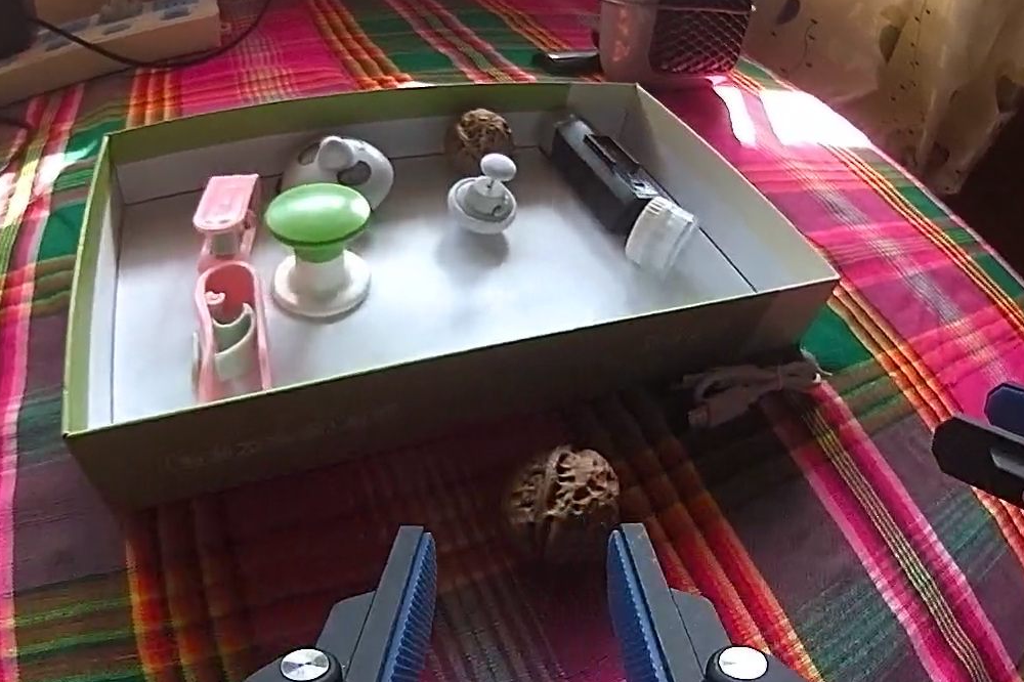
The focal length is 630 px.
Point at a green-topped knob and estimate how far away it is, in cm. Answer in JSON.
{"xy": [316, 220], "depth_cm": 17.6}
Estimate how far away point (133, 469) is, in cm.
12.8
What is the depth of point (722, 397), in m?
0.189
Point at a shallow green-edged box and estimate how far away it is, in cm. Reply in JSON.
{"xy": [416, 403], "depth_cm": 15.4}
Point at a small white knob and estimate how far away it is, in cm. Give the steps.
Location: (482, 198)
Endpoints: (462, 223), (516, 172)
Apparent size = sqrt((516 - 462)**2 + (223 - 172)**2) = 74 px
Physical size ~ 2.7 cm
Depth = focal length * physical size / apparent size = 630 * 2.7 / 74 = 23.0 cm
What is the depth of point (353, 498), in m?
0.158
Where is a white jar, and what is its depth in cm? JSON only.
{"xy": [660, 228], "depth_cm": 21.9}
